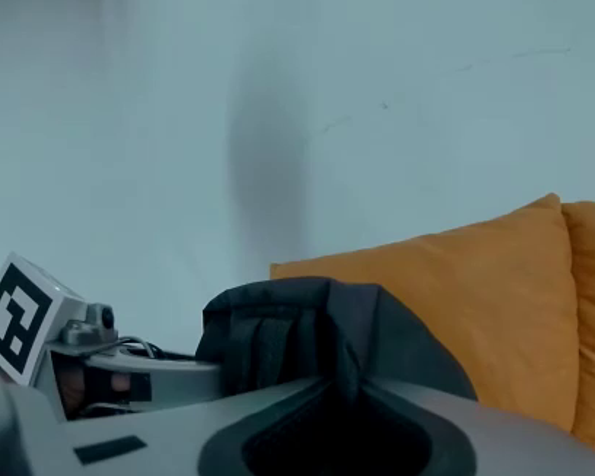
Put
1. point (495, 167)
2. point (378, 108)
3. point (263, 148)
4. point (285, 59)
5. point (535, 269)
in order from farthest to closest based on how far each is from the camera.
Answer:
point (263, 148) → point (285, 59) → point (378, 108) → point (495, 167) → point (535, 269)

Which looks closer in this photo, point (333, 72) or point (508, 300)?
point (508, 300)

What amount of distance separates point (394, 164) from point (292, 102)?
0.259 meters

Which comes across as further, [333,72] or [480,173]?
[333,72]

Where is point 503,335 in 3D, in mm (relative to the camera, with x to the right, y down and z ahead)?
(215, 103, 156)

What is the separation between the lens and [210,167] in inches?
25.40

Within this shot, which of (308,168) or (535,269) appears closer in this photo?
(535,269)

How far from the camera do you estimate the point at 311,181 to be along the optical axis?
48.0 centimetres

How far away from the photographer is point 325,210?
1.575 ft

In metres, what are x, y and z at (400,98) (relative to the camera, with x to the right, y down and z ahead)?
(0.162, -0.241, 0.314)

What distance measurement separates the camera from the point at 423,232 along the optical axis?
0.356 meters

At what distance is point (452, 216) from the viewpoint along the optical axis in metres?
0.313

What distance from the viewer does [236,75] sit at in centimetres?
49.2

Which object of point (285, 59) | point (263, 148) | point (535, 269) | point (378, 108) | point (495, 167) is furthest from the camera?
point (263, 148)

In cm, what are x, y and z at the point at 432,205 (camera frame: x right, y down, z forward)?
(23.0, -6.1, 33.3)

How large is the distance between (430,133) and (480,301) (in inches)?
10.77

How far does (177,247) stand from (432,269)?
83.9 centimetres

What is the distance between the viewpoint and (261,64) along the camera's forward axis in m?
0.451

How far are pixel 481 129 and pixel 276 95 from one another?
416 millimetres

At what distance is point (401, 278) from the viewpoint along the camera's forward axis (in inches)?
10.03

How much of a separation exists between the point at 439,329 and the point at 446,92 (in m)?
0.353

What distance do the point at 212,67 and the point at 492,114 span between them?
65.2cm

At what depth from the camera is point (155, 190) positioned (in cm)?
79.4
